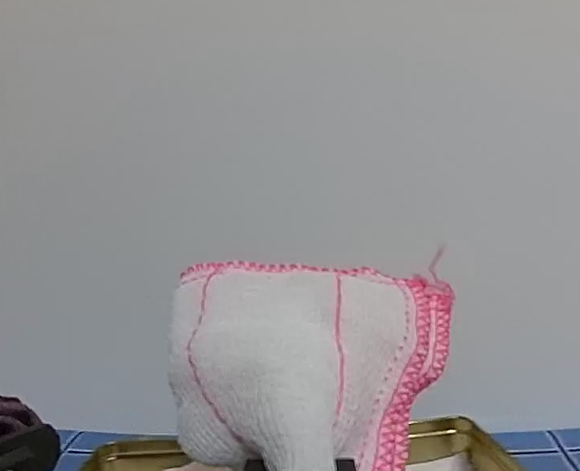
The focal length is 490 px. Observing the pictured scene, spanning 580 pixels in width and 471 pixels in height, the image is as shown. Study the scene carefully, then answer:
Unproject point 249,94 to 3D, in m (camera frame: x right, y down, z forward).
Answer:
(-0.034, -0.123, 0.409)

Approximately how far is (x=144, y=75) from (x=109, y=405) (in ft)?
1.04

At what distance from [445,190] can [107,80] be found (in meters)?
0.31

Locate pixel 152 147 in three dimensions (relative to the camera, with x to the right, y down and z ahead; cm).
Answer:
(-11.9, -8.1, 41.8)

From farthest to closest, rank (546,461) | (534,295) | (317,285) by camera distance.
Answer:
(534,295) → (546,461) → (317,285)

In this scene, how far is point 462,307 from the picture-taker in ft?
1.30

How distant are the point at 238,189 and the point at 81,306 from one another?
19.0cm

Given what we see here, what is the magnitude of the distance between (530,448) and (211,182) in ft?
1.14

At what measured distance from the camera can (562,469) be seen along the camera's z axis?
29.0 cm

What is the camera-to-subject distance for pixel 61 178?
0.43m

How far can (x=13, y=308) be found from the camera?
44.7 centimetres

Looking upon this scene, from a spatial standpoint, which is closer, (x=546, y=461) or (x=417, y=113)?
(x=546, y=461)

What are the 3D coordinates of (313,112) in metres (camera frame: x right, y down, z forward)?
(0.019, -0.104, 0.403)

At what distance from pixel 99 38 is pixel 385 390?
0.42m

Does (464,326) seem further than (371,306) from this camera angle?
Yes

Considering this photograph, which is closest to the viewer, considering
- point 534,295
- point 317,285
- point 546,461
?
point 317,285

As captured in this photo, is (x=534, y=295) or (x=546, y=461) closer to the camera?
(x=546, y=461)

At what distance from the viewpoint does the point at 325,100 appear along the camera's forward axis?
401 millimetres

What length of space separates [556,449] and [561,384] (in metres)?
0.08

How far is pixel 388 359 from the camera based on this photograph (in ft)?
0.43

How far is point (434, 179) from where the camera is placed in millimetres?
392

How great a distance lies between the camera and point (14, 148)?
0.43 m

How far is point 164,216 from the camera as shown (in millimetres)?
424
